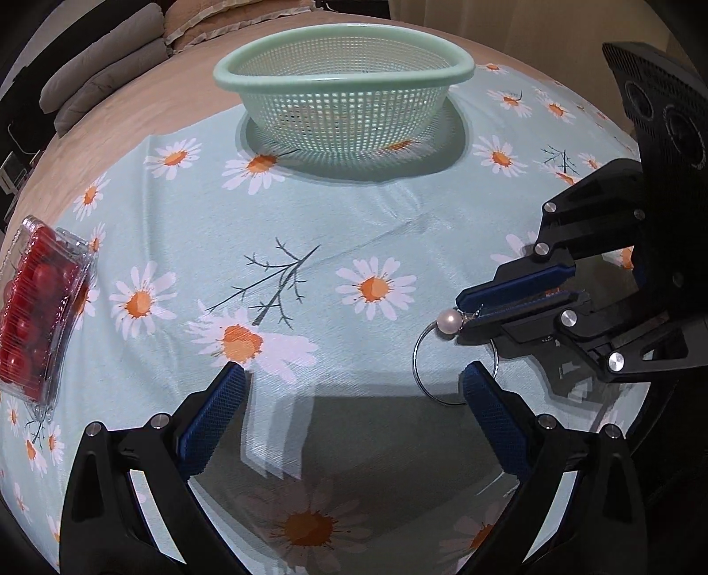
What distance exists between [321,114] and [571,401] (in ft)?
0.727

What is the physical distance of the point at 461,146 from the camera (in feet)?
0.653

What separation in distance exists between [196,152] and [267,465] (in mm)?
241

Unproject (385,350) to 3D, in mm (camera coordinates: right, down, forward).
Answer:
(15, 29, 124)

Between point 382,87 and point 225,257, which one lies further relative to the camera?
point 225,257

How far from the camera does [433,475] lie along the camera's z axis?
0.097 metres

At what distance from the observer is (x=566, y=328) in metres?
0.081

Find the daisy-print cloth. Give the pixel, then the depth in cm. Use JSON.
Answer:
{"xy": [354, 221], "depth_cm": 15.9}

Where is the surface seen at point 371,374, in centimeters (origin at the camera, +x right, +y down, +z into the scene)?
(0.8, 3.9, 11.9)

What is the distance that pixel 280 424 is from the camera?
0.106 m

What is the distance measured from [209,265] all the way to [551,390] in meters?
0.204

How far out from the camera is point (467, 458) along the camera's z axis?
100 mm

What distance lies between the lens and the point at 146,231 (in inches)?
5.98

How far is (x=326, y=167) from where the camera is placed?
17.8 cm

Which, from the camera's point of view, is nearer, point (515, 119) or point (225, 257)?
point (225, 257)

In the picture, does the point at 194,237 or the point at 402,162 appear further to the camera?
the point at 402,162

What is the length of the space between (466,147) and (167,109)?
389mm

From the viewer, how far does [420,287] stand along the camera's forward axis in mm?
140
